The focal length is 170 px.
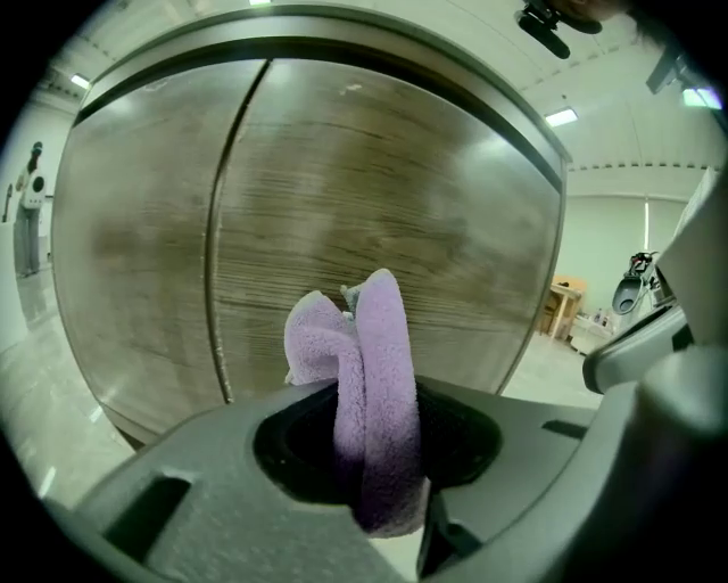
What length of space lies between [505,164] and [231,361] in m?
0.32

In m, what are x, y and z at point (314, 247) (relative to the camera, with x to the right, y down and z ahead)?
(-0.039, -0.030, 0.113)

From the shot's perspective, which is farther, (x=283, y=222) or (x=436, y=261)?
(x=436, y=261)

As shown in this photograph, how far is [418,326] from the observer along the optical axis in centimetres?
14.9

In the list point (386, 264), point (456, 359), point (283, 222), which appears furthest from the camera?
point (456, 359)

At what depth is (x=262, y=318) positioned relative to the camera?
11.6 centimetres

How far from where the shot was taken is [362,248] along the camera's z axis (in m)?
0.12

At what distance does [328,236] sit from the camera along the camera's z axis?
11.3 cm

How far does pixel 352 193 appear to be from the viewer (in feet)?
0.36

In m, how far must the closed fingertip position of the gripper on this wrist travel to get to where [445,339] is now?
0.09

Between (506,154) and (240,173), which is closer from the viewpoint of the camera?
(240,173)

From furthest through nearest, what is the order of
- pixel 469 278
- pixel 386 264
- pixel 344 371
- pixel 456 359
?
pixel 456 359
pixel 469 278
pixel 386 264
pixel 344 371

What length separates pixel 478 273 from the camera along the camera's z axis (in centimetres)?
15.0

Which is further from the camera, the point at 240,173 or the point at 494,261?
the point at 494,261

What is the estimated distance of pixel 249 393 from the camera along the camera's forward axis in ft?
0.46

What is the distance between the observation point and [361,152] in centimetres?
10.1

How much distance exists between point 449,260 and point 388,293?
0.235 feet

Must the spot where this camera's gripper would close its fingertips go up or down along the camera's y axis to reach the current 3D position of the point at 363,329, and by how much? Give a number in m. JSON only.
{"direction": "up", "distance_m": 0.033}

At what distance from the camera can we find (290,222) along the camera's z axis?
104 mm

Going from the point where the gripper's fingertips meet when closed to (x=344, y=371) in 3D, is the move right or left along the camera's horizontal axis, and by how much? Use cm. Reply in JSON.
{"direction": "left", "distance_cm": 2.2}

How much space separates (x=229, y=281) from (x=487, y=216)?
0.730 ft

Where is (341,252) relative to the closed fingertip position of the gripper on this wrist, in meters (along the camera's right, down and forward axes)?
(-0.029, -0.081, 0.008)

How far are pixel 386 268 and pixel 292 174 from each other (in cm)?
9.3

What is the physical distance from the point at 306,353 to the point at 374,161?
0.14m

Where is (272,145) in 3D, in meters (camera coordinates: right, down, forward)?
(-0.067, -0.099, 0.086)

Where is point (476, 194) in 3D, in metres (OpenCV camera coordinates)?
(0.093, -0.087, 0.128)

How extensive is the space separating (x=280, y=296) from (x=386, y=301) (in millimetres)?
76
